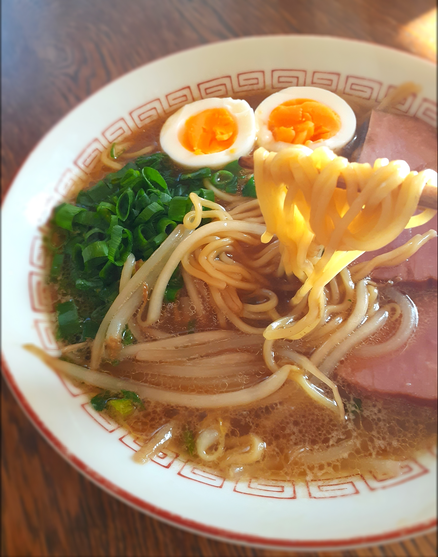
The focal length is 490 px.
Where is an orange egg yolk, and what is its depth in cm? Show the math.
Position in the image: (303, 121)
Edge pixels: (268, 122), (340, 121)
Apparent size = sqrt((340 - 268)^2 + (122 - 121)^2) = 72 px
Actual size: about 3.4 cm
Depth = focal length * actual size / apparent size = 490 * 3.4 / 72 = 23.1 cm
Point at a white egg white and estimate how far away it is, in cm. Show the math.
Position in the image: (313, 96)
Edge pixels: (256, 118), (355, 118)
Apparent size = 355 - 256 = 99 px
Actual size: about 4.7 cm
Depth = focal length * actual size / apparent size = 490 * 4.7 / 99 = 23.3 cm
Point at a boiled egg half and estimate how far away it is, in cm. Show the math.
Position in the image: (303, 119)
Edge pixels: (256, 120), (355, 119)
Apparent size = sqrt((355 - 256)^2 + (120 - 119)^2) = 99 px
Actual size: about 4.7 cm
Depth = focal length * actual size / apparent size = 490 * 4.7 / 99 = 23.3 cm
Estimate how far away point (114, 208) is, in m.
0.214
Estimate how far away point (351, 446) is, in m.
0.183
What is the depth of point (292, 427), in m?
0.188
